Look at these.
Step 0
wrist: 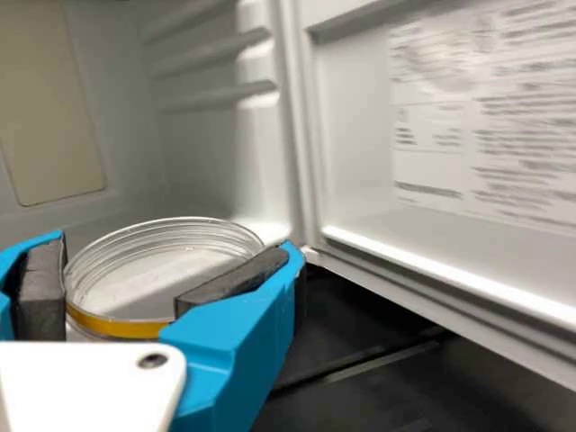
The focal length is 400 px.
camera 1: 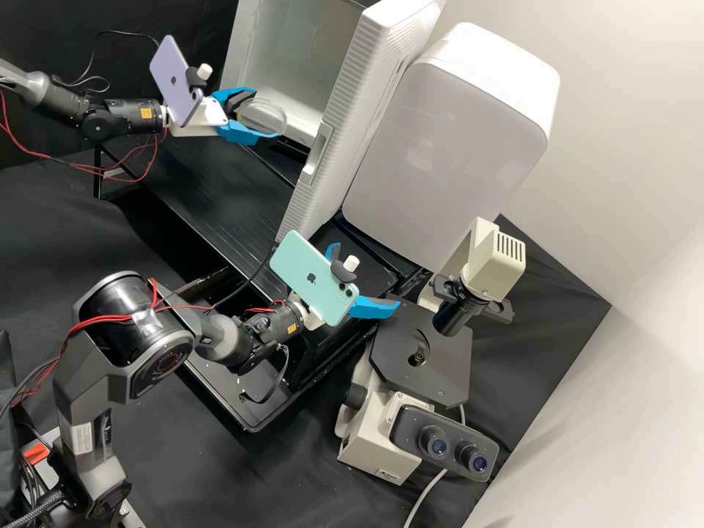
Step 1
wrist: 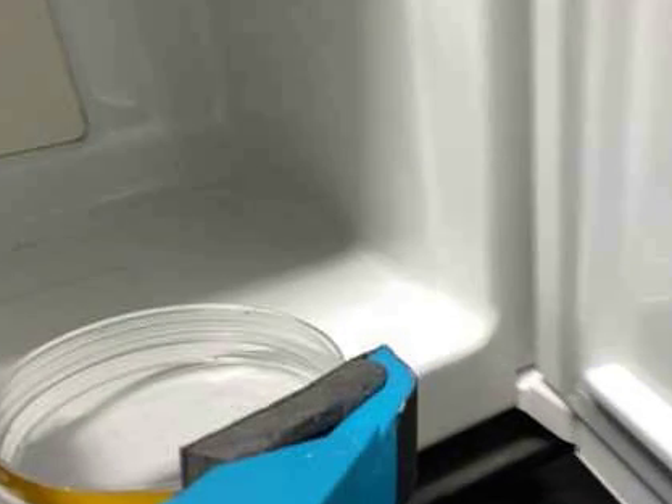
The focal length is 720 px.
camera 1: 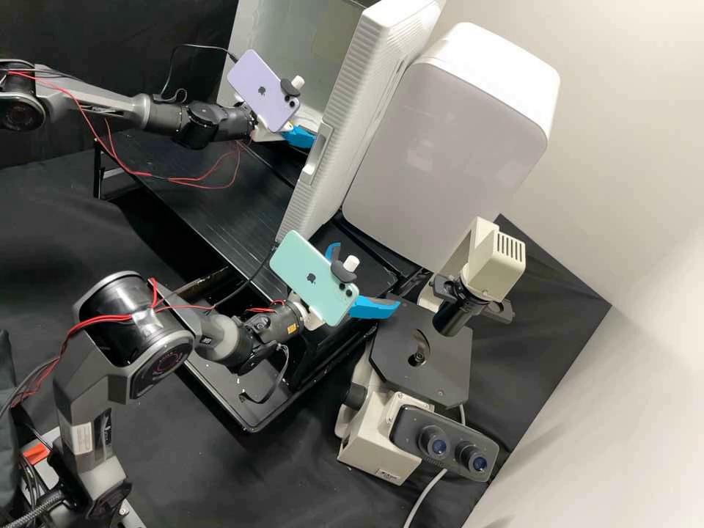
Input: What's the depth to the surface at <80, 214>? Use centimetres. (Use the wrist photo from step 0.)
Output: It's about 51.9 cm away.
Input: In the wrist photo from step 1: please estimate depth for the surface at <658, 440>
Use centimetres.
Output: 16.6 cm.
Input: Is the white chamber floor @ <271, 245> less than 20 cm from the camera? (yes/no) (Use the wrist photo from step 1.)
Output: No
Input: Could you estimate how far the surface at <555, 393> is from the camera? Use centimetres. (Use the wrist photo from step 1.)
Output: 24.4 cm or so.
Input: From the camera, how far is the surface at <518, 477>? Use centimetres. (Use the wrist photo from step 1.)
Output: Roughly 25.5 cm.
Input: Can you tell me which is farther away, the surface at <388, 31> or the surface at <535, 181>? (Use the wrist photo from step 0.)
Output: Looks like the surface at <388, 31>.
